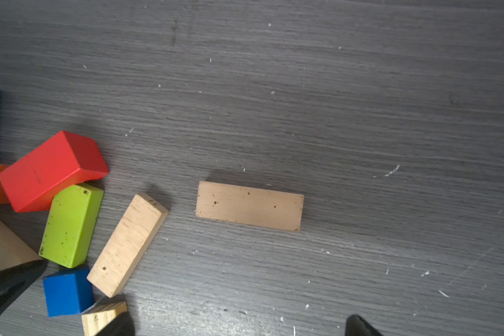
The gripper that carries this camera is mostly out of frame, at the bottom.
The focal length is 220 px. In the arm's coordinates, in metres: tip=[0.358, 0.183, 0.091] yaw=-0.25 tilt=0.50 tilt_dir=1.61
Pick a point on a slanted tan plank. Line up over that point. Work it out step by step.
Slanted tan plank: at (128, 244)
Spot straight below the gripper: (255, 269)
Offset right in the picture: about -0.093 m
Offset up in the picture: about 0.018 m
Picture right, in the arm's axes = (cos(yaw), sin(yaw)) = (cos(-0.25), sin(-0.25)) = (0.969, -0.247)
Picture up, in the arm's axes = (-sin(yaw), cos(yaw)) = (0.247, 0.969)
Move = offset right * picture right + offset up * picture up = -0.093 * (0.969, -0.247) + 0.018 * (0.247, 0.969) = (-0.086, 0.040) m
Goal = tip + move = (0.358, 0.183) + (-0.086, 0.040) = (0.272, 0.223) m
Distance to move = sqrt((-0.086)^2 + 0.040^2) = 0.095 m
Already lined up (within 0.02 m)? 0.095 >= 0.02, so no
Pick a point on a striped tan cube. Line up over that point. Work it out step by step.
Striped tan cube: at (101, 316)
Spot straight below the gripper: (255, 269)
Offset right in the picture: about -0.117 m
Offset up in the picture: about -0.033 m
Picture right, in the arm's axes = (cos(yaw), sin(yaw)) = (cos(-0.25), sin(-0.25)) = (0.969, -0.247)
Picture up, in the arm's axes = (-sin(yaw), cos(yaw)) = (0.247, 0.969)
Move = offset right * picture right + offset up * picture up = -0.117 * (0.969, -0.247) + (-0.033) * (0.247, 0.969) = (-0.122, -0.003) m
Goal = tip + move = (0.358, 0.183) + (-0.122, -0.003) = (0.236, 0.180) m
Distance to move = sqrt((-0.122)^2 + (-0.003)^2) = 0.122 m
Already lined up (within 0.02 m)? 0.122 >= 0.02, so no
